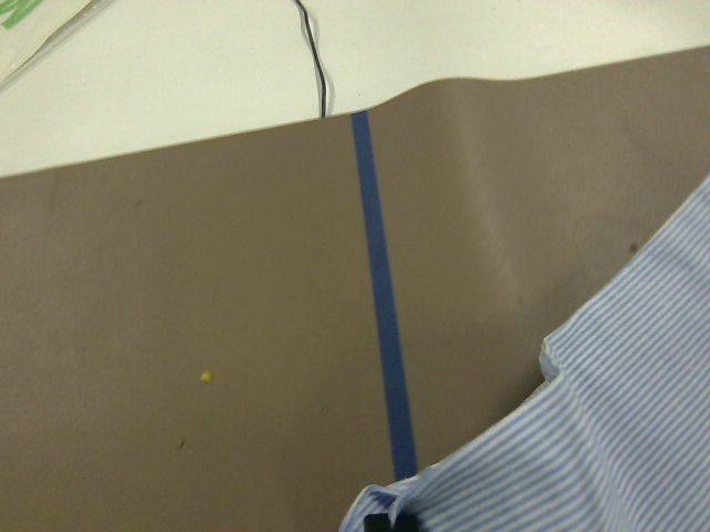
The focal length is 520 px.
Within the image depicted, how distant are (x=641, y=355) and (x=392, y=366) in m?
0.106

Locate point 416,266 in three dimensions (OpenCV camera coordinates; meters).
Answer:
(0.031, -0.001, 0.262)

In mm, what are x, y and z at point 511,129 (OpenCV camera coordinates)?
(89, -80, 295)

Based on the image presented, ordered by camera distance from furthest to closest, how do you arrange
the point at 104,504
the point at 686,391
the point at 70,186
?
the point at 70,186
the point at 104,504
the point at 686,391

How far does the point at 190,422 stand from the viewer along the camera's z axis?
244mm

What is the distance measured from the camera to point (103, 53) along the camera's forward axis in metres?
0.552

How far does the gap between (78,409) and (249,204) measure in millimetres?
137

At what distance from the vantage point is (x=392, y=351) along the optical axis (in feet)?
0.802

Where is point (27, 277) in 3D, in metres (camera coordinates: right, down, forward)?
(-0.188, 0.005, 0.294)

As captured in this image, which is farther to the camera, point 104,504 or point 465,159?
point 465,159

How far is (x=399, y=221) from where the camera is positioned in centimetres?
27.5

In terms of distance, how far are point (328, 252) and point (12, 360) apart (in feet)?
0.577

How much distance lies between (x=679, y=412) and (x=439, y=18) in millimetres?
412

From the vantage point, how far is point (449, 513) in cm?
17.6

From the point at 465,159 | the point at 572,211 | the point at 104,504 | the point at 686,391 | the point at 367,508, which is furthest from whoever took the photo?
the point at 465,159

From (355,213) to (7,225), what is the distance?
0.709 ft

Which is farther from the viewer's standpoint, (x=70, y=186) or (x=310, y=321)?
(x=70, y=186)

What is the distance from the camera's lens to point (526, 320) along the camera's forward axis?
242mm

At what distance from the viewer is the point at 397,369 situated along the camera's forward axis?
9.45 inches

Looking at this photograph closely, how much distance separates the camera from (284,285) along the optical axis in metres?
0.269

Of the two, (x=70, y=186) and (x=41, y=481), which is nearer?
(x=41, y=481)

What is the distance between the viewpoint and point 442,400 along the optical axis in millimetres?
230

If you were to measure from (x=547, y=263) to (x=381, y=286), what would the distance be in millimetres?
83
